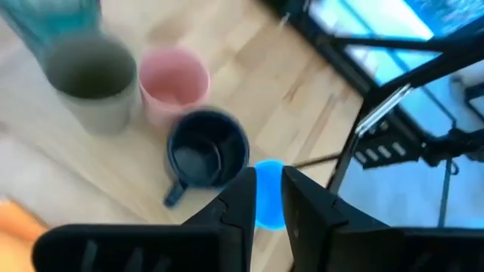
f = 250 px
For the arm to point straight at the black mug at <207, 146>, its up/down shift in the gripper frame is 0.086 metres down.
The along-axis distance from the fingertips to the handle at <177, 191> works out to 0.198 metres.
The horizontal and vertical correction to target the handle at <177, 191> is 0.104 metres left and 0.130 metres down.
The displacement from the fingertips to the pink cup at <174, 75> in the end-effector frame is 0.104 metres left, 0.023 metres up and 0.236 metres forward.
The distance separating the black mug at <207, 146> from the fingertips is 0.280 metres.
